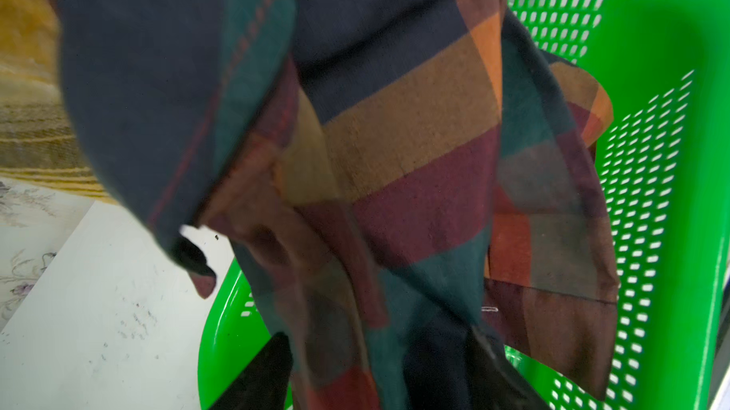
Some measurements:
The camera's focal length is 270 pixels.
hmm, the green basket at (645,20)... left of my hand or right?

Right.

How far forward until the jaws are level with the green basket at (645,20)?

About 145 mm, forward only.

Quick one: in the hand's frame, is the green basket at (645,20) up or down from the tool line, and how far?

Shift 103 mm up.

